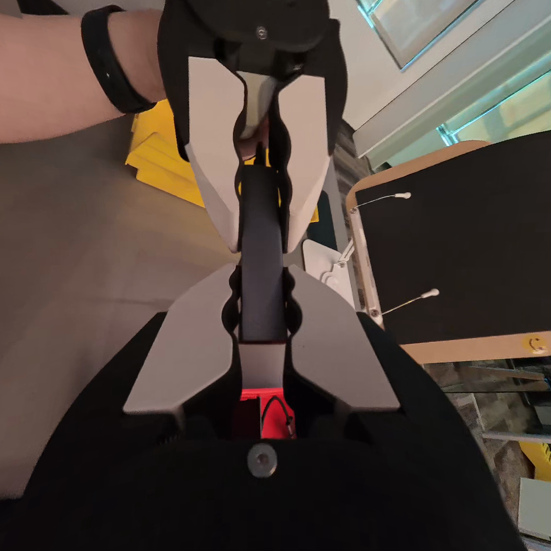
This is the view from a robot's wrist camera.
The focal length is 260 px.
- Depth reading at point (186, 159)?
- Its depth is about 15.4 cm.
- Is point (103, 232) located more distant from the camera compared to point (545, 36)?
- nope
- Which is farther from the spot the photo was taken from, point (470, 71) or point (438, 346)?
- Point (470, 71) is more distant.
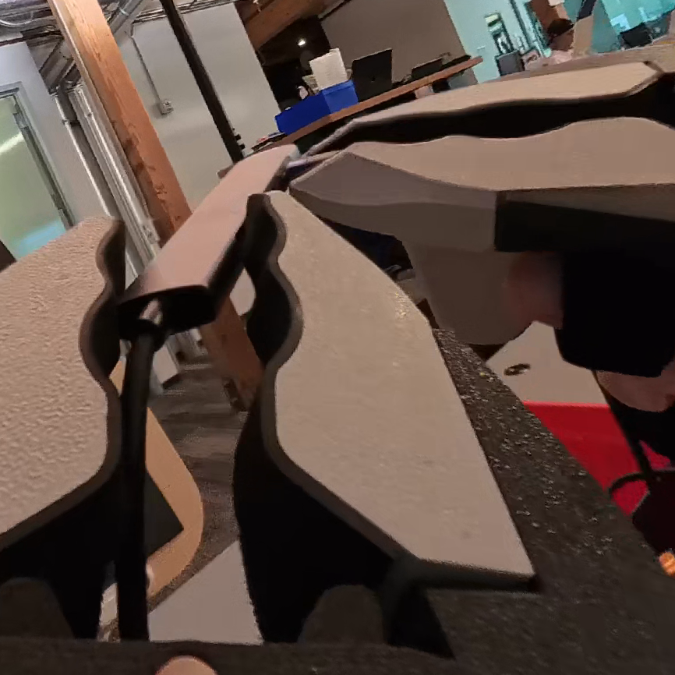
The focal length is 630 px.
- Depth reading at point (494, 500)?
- Its depth is about 7.8 cm.
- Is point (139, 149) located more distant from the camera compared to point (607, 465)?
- yep
